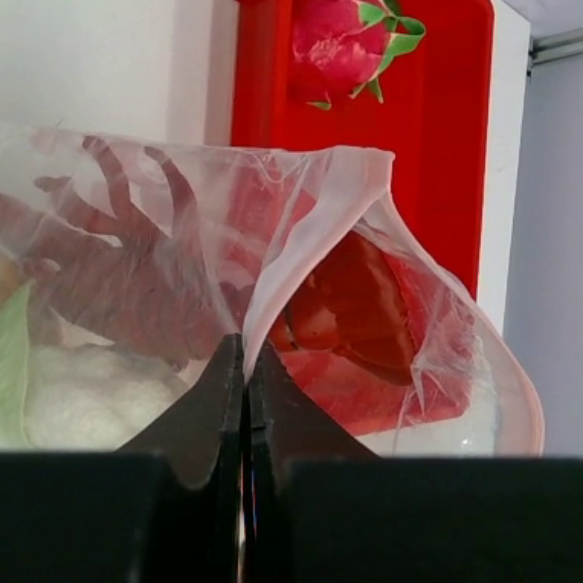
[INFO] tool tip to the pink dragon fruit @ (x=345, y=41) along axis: 36.1 cm
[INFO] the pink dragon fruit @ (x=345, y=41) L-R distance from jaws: Right: 6.8 cm
